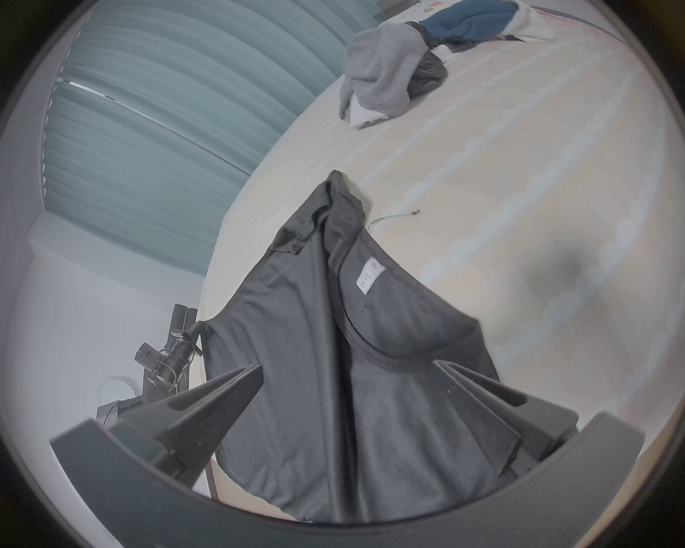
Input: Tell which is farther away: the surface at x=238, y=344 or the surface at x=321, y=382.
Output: The surface at x=238, y=344
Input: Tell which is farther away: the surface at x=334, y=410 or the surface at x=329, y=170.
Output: The surface at x=329, y=170
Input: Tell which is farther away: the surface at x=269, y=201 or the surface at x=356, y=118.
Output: The surface at x=269, y=201
